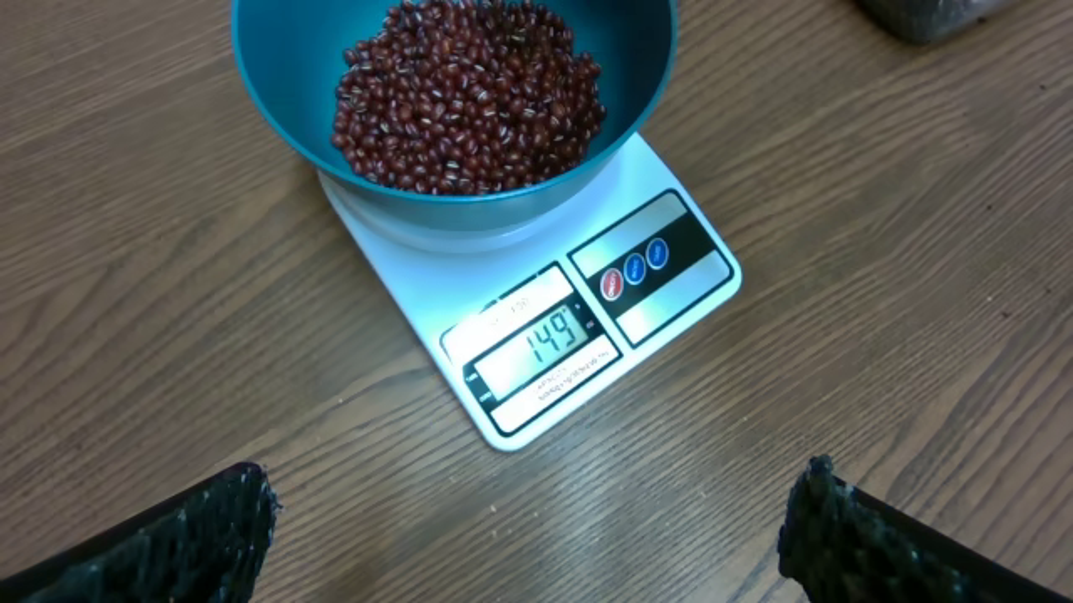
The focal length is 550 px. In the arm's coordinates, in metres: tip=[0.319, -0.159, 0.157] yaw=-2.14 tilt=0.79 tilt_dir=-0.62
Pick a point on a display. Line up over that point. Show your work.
Display: pixel (545, 342)
Going straight down, the gripper lands at: (517, 493)
Error right in the image ≈ 0.012 m
Error up in the image ≈ 0.067 m
Image right, in the arm's axes = (cos(yaw), sin(yaw)) = (cos(-2.14), sin(-2.14)) = (-0.539, -0.842)
Image up, in the arm's axes = (-sin(yaw), cos(yaw)) = (0.842, -0.539)
Move = error right × image right + error up × image up = 0.012 × (-0.539, -0.842) + 0.067 × (0.842, -0.539) = (0.050, -0.046) m
Target = tip + move = (0.319, -0.159) + (0.050, -0.046) = (0.369, -0.205) m
Length of the move = √(0.050² + (-0.046)²) = 0.068 m
Lined up to begin with (within 0.02 m)? 0.068 ≥ 0.02, so no
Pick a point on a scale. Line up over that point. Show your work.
Scale: pixel (542, 302)
Going straight down, the gripper lands at: (517, 493)
Error right in the image ≈ 0.009 m
Error up in the image ≈ 0.086 m
Image right, in the arm's axes = (cos(yaw), sin(yaw)) = (cos(-2.14), sin(-2.14)) = (-0.539, -0.842)
Image up, in the arm's axes = (-sin(yaw), cos(yaw)) = (0.842, -0.539)
Move = error right × image right + error up × image up = 0.009 × (-0.539, -0.842) + 0.086 × (0.842, -0.539) = (0.068, -0.054) m
Target = tip + move = (0.319, -0.159) + (0.068, -0.054) = (0.387, -0.213) m
Length of the move = √(0.068² + (-0.054)²) = 0.087 m
Lined up to begin with (within 0.02 m)? 0.087 ≥ 0.02, so no
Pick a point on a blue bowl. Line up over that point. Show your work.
Blue bowl: pixel (292, 34)
Going straight down, the gripper lands at: (517, 493)
Error right in the image ≈ -0.100 m
Error up in the image ≈ 0.181 m
Image right, in the arm's axes = (cos(yaw), sin(yaw)) = (cos(-2.14), sin(-2.14)) = (-0.539, -0.842)
Image up, in the arm's axes = (-sin(yaw), cos(yaw)) = (0.842, -0.539)
Move = error right × image right + error up × image up = -0.100 × (-0.539, -0.842) + 0.181 × (0.842, -0.539) = (0.206, -0.013) m
Target = tip + move = (0.319, -0.159) + (0.206, -0.013) = (0.525, -0.172) m
Length of the move = √(0.206² + (-0.013)²) = 0.206 m
Lined up to begin with (within 0.02 m)? 0.206 ≥ 0.02, so no
